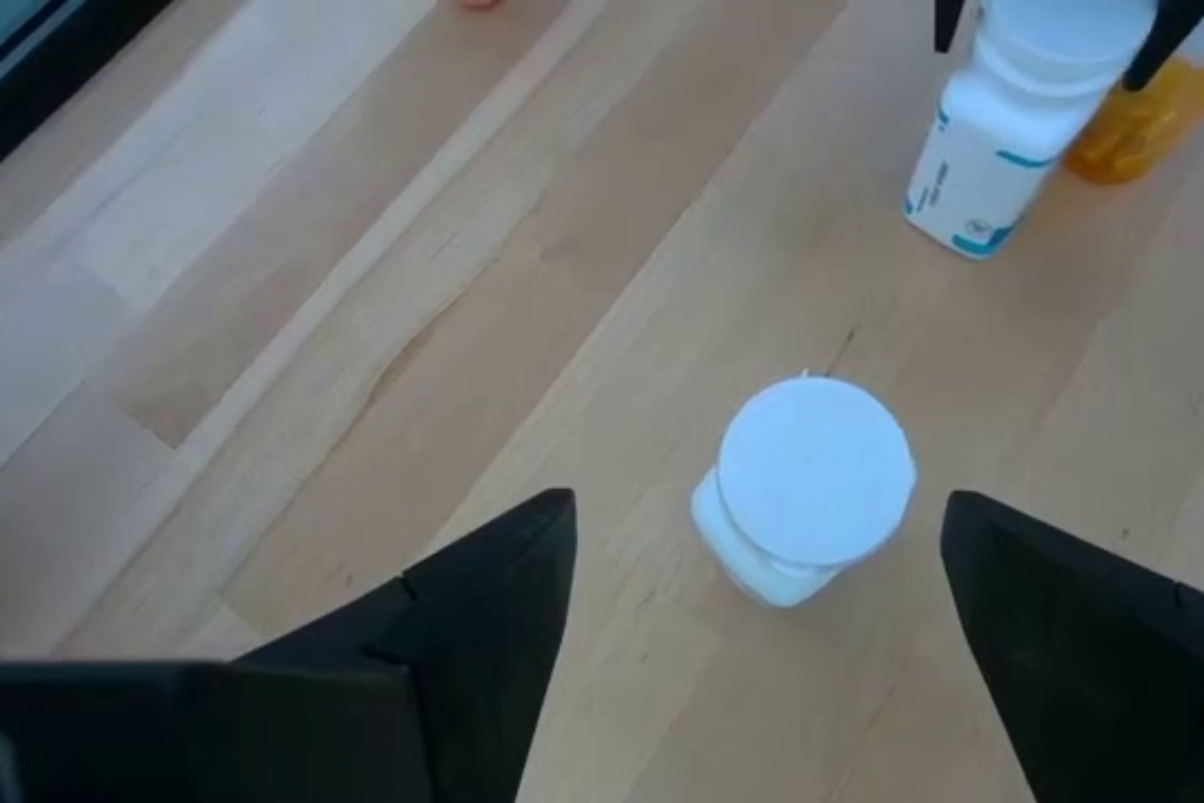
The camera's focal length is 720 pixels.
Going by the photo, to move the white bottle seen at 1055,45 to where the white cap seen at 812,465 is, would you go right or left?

left

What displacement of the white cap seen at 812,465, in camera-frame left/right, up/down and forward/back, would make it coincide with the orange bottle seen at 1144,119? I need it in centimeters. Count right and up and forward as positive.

[12, 10, 8]

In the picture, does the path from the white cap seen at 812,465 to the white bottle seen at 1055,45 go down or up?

up

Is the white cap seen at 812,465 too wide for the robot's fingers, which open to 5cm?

nope

